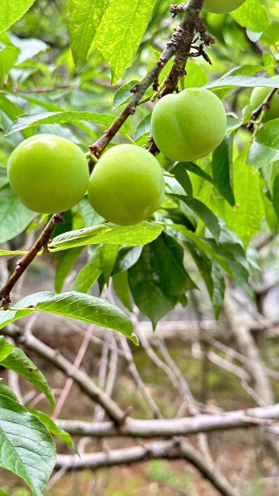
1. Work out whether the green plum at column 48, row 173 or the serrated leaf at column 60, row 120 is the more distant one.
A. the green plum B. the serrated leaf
B.
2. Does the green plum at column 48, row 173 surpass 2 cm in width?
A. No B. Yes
B.
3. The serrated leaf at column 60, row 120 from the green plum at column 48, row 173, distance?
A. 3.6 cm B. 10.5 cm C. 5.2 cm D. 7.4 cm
D.
